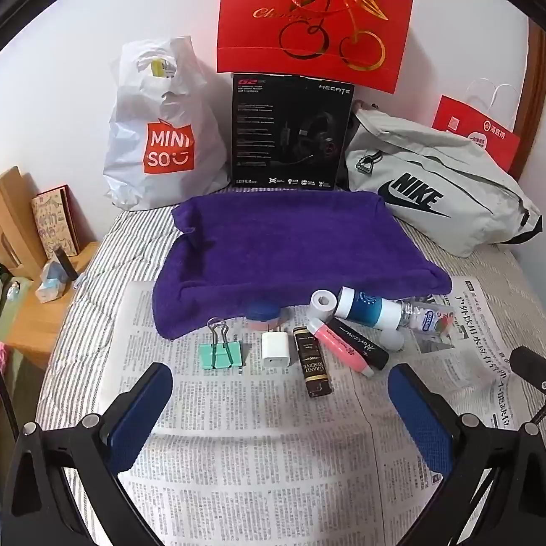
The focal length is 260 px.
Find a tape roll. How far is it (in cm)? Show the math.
Location: (323, 302)
Endpoints: (317, 318), (327, 290)
Size in pixels = √((327 − 317)² + (318 − 290)²) = 30 px
Real size ≈ 3.3 cm
Depth = focal length × real size / size in pixels = 260 × 3.3 / 30 = 28.6 cm
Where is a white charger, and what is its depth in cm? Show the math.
Location: (274, 342)
Endpoints: (275, 331), (275, 366)
Size in pixels = 366 − 331 = 35 px
Real size ≈ 3.6 cm
Depth = focal length × real size / size in pixels = 260 × 3.6 / 35 = 26.7 cm
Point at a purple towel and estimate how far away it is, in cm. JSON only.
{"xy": [243, 247], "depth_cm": 36.3}
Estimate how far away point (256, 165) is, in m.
0.45
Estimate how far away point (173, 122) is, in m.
0.29
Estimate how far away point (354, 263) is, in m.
0.36
